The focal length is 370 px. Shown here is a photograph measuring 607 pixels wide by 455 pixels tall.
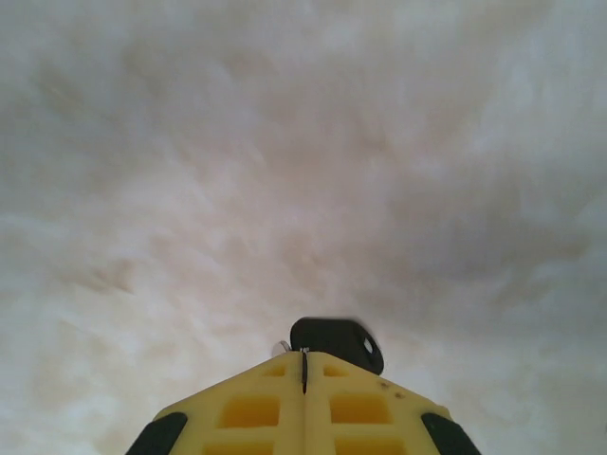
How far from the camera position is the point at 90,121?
355mm

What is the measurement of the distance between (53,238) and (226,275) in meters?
0.187

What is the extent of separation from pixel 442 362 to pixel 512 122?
0.453ft

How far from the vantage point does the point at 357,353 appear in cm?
20.3

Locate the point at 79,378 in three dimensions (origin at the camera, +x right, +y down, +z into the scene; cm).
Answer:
(-16.4, 10.7, 26.9)

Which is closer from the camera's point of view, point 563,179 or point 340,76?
point 563,179

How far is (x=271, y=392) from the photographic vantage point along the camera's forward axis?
0.072m

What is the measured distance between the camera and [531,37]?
0.718 ft

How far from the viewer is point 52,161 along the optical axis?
14.13 inches

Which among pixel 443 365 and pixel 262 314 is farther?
pixel 262 314

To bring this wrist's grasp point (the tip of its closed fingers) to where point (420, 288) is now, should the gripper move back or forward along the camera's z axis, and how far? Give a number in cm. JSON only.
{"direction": "forward", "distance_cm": 10.8}

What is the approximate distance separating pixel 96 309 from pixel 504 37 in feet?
1.106

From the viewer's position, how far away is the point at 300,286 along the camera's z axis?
8.95 inches

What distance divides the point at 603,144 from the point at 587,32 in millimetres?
70

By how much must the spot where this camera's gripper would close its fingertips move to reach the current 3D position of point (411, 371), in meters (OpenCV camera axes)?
(0.055, 0.036, 0.098)

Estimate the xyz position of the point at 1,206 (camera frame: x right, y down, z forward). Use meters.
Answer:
(-0.303, -0.025, 0.370)

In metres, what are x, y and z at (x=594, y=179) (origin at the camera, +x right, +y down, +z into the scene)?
(0.146, -0.026, 0.186)

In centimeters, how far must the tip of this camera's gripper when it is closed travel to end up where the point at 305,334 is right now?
12.6

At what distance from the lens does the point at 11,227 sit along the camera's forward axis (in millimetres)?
353

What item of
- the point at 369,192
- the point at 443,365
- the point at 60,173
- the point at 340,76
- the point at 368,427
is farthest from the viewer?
the point at 60,173

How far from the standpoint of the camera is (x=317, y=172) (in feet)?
0.808

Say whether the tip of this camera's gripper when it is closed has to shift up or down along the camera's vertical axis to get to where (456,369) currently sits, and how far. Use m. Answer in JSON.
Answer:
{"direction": "down", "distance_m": 0.033}

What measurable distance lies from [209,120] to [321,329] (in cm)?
18.7

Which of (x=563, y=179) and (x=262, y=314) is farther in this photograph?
(x=262, y=314)

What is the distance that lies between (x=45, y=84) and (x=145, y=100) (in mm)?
163

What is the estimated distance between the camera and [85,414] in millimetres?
257

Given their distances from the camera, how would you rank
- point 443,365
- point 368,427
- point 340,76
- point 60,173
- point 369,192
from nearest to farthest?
point 368,427 → point 443,365 → point 369,192 → point 340,76 → point 60,173
